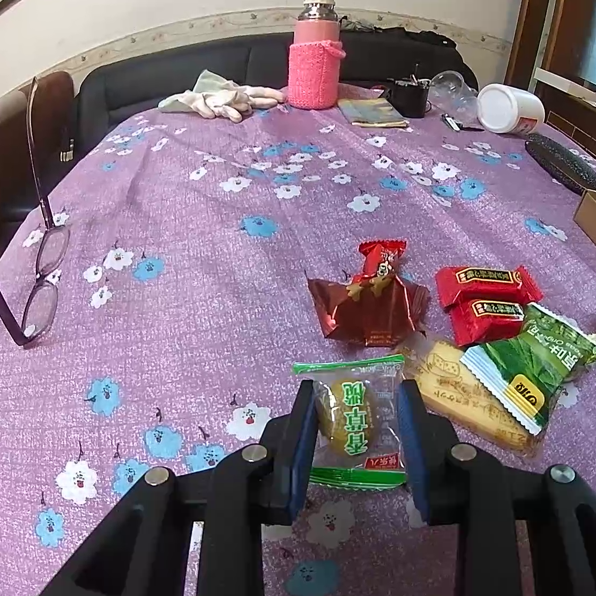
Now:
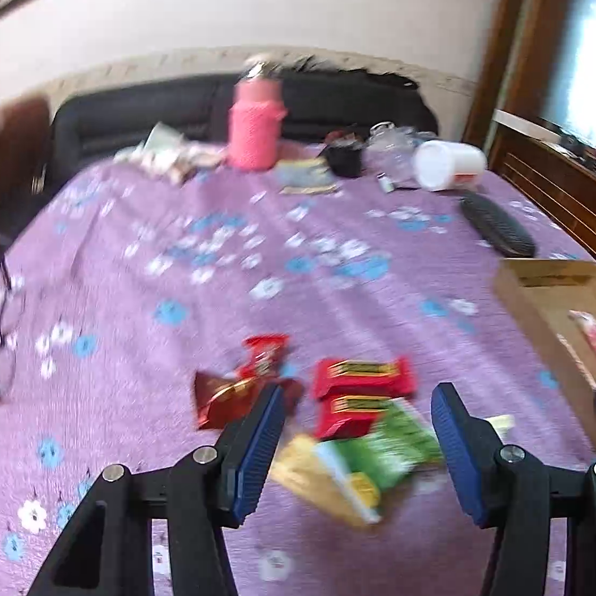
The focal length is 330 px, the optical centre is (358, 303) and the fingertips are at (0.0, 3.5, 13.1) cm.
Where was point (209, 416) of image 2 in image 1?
[337, 321]
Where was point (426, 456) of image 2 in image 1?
[583, 353]
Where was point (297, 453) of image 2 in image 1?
[440, 361]
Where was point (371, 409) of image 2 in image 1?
[509, 314]
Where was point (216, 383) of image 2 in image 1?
[338, 287]
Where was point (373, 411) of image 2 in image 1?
[512, 316]
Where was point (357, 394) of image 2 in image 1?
[491, 300]
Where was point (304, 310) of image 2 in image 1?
[410, 223]
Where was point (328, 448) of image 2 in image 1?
[477, 353]
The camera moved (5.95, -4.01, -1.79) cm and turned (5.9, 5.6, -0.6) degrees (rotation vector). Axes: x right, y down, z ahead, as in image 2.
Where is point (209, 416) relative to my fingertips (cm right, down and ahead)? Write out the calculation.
In image 1: (337, 321)
Lens distortion: too large to triangulate
Estimated depth: about 16.2 cm
Right of the camera: about -8.3 cm
Down from the camera: about 6.3 cm
Offset = (right, down, depth) - fingertips = (-8.3, 6.3, 16.2) - (0.0, 3.5, 13.1) = (-8.3, 2.8, 3.1) cm
Between the fingers? no
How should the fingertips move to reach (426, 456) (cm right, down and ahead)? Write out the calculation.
In image 1: (583, 353)
Lens distortion: too large to triangulate
Estimated depth: about 15.4 cm
Right of the camera: about 3.5 cm
Down from the camera: about 7.9 cm
Offset = (right, down, depth) - fingertips = (3.5, 7.9, 15.4) - (0.0, 3.5, 13.1) = (3.5, 4.4, 2.3) cm
Between the fingers? no
